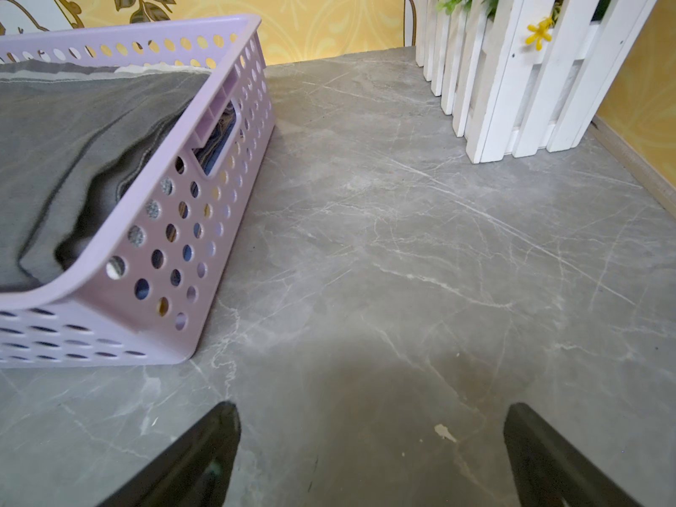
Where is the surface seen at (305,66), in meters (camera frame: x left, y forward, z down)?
(0.041, 0.385, -0.231)

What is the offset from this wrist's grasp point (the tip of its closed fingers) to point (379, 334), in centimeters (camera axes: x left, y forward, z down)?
(-1.5, 6.8, -0.8)

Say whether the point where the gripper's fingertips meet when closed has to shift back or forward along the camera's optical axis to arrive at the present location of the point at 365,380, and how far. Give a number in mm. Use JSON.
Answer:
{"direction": "forward", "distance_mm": 54}

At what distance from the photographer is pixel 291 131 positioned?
29.6 centimetres

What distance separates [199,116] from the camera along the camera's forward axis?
155 millimetres

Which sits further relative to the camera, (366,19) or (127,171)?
(366,19)

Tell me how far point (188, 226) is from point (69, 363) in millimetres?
94

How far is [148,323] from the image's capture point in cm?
13.2

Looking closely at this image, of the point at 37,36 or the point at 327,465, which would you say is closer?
the point at 327,465

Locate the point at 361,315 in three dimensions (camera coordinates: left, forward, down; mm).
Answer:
(-15, 170, 35)

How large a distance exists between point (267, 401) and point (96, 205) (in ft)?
0.396

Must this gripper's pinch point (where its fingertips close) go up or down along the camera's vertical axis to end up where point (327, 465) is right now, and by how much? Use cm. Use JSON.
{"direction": "down", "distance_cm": 4.0}

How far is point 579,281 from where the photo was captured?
162mm

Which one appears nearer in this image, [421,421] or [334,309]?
[421,421]

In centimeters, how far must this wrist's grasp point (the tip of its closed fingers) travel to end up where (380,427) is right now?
5.1

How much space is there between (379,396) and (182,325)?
10.8cm

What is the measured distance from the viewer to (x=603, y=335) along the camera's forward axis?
142 mm

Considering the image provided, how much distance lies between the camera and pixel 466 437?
0.128 metres

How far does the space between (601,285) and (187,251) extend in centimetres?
24.1

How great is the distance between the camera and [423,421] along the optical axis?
13.4 cm

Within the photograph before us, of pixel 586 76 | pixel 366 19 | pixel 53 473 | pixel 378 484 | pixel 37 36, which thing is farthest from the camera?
pixel 366 19

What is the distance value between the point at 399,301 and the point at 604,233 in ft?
0.491

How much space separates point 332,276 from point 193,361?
0.091m

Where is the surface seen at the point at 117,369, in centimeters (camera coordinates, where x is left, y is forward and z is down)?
(12.4, 17.4, 6.1)

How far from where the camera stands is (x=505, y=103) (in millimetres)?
192

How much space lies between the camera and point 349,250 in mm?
199

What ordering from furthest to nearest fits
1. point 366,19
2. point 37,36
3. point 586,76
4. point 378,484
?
point 366,19
point 37,36
point 586,76
point 378,484
